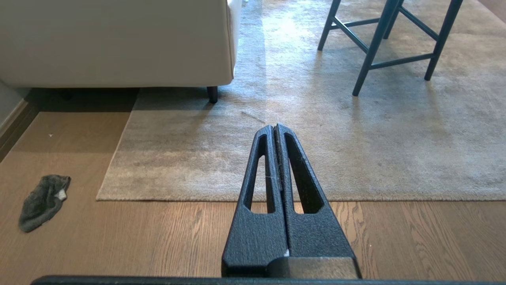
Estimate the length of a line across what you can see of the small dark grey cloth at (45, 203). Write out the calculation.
Real span ~ 10.0 cm
Opposite edges: (30, 192), (56, 212)
Span in pixels = sqrt((56 - 30)**2 + (212 - 192)**2) = 33 px
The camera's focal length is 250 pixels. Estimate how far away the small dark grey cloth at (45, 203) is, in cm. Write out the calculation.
Depth = focal length * real span / span in pixels = 250 * 10.0 / 33 = 75.8 cm
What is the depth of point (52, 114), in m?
1.051
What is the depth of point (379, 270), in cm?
68.0
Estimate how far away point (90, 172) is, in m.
0.881
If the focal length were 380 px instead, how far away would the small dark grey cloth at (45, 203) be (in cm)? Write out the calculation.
Depth = focal length * real span / span in pixels = 380 * 10.0 / 33 = 115.2 cm
